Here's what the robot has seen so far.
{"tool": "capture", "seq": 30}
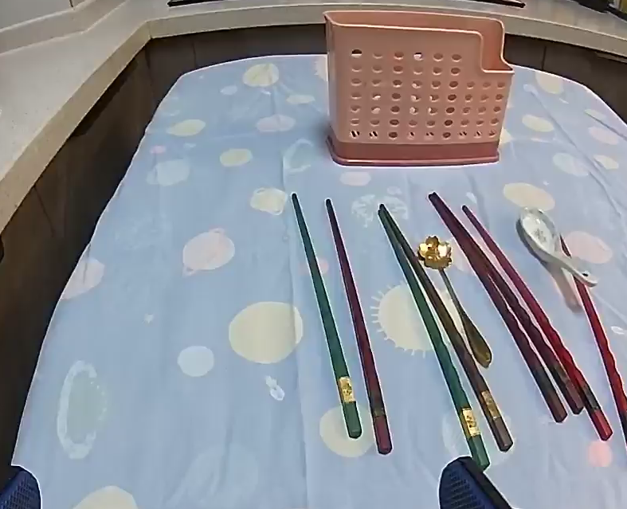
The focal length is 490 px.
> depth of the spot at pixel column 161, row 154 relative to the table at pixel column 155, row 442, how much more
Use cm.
24.9cm
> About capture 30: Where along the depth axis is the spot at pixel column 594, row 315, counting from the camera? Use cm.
33.6cm
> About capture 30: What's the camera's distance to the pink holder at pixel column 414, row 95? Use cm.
44.6cm
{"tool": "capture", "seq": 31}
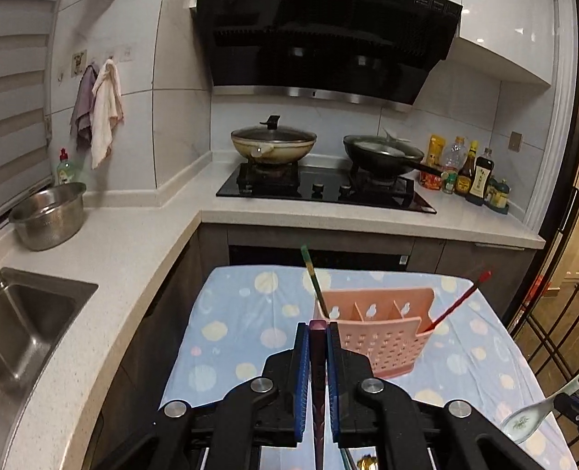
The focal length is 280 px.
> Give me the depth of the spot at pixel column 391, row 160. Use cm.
92.0cm
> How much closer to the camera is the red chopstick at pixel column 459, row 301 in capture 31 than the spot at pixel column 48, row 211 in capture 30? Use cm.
16.4cm
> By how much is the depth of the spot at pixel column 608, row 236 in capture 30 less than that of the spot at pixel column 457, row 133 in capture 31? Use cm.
78.7cm
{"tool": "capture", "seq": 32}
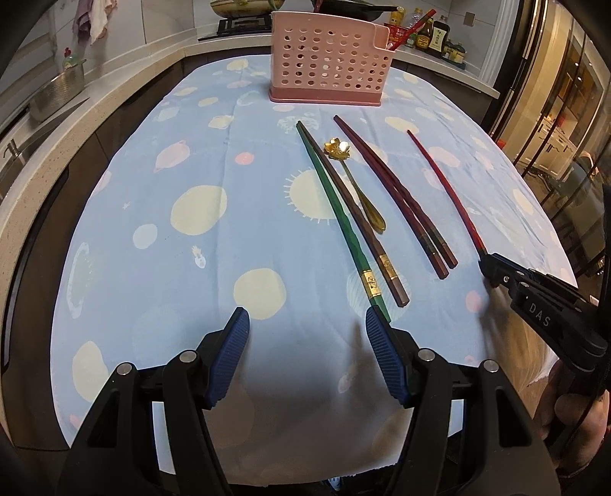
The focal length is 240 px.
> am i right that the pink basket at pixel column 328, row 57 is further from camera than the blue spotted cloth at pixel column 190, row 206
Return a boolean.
True
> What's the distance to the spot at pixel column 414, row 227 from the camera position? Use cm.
18.4cm
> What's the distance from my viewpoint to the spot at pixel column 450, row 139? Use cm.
29.6cm
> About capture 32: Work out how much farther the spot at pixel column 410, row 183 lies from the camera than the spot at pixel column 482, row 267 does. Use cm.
5.3cm
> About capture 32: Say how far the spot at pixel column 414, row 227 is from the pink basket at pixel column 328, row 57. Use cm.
26.1cm
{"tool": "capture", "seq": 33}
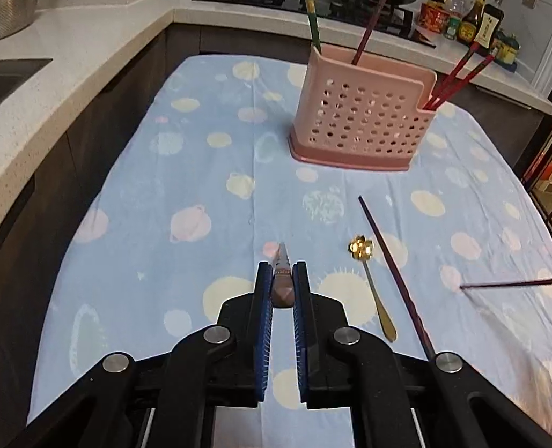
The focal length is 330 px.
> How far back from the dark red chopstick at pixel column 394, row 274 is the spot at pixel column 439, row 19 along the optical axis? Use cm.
66.7cm
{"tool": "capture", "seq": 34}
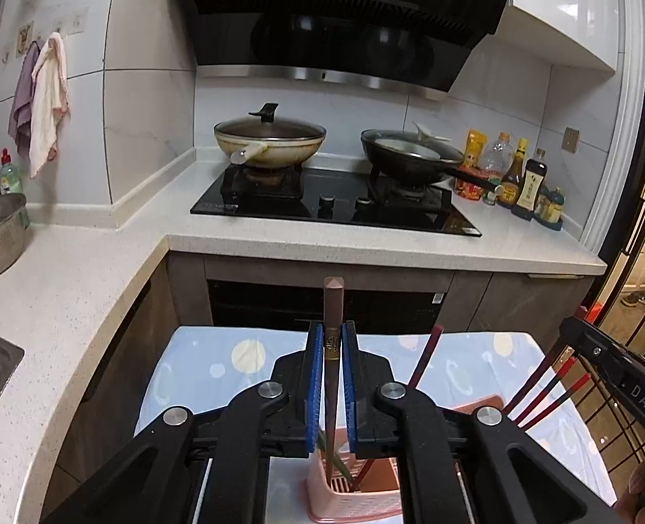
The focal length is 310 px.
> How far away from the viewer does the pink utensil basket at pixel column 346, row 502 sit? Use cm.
19.0cm
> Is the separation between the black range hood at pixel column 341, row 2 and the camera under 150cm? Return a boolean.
True
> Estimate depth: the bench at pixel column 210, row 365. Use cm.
41.3cm
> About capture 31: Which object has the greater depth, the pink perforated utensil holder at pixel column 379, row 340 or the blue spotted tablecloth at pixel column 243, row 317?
The blue spotted tablecloth
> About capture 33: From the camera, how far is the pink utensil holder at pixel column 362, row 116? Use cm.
37.9cm
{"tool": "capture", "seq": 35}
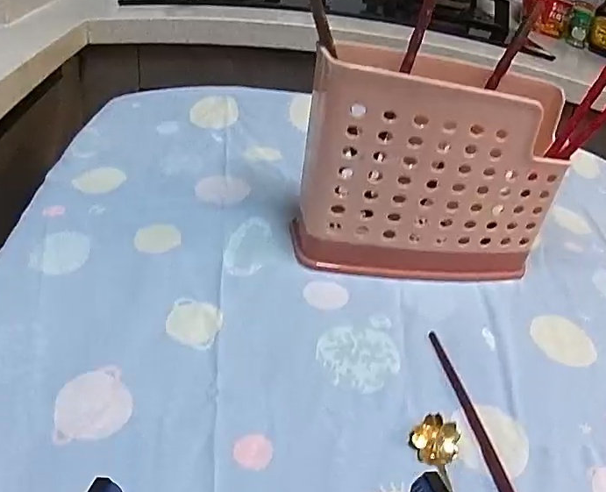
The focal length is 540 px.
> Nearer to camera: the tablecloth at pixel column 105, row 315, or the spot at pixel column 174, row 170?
The tablecloth at pixel column 105, row 315
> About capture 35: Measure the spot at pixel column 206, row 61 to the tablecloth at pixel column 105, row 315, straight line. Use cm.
57.0cm
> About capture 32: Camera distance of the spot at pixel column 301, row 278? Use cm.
15.4cm
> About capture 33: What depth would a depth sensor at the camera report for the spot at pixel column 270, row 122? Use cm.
47.3cm
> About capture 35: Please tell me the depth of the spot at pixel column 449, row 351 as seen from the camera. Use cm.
32.3cm
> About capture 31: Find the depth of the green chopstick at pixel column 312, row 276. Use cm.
33.9cm
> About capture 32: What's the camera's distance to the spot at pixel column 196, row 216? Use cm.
17.4cm
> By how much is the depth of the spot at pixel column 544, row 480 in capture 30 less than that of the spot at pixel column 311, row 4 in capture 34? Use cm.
40.1cm
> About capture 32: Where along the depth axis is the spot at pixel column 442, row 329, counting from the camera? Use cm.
13.9cm
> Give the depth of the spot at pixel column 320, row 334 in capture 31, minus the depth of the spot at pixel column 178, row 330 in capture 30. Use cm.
-21.1cm
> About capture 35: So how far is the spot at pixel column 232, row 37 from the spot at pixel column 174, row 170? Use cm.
37.8cm
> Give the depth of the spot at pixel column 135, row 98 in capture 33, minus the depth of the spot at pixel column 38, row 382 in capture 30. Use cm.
33.4cm
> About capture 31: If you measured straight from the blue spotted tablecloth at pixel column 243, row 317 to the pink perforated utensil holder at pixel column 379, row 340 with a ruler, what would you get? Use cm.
26.4cm
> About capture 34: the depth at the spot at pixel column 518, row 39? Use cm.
74.2cm
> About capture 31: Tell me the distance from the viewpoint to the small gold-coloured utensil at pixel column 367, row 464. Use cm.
26.2cm
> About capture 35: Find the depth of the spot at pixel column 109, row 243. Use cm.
36.3cm
